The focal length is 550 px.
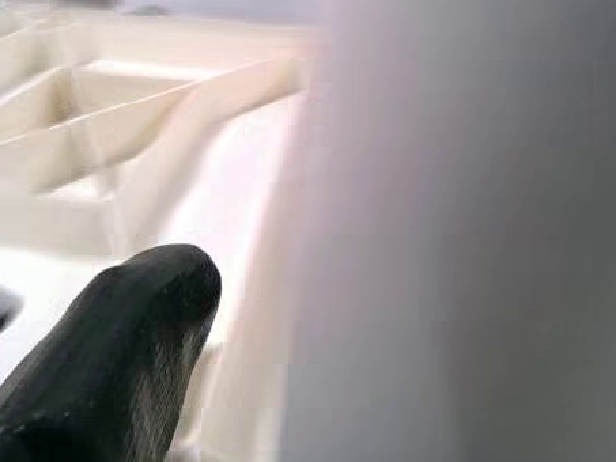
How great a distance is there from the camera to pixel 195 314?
82 millimetres

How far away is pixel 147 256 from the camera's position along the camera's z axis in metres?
0.10

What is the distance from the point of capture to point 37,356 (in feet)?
0.24

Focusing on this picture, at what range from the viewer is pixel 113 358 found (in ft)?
0.21

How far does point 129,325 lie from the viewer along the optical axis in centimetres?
7.2

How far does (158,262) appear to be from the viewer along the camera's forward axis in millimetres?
94

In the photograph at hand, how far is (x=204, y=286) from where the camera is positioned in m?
0.09

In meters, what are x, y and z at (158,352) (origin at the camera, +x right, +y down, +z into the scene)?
(-0.019, 0.015, 0.071)

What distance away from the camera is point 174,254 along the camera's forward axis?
10.0 cm

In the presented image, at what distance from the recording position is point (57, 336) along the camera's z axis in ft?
0.24
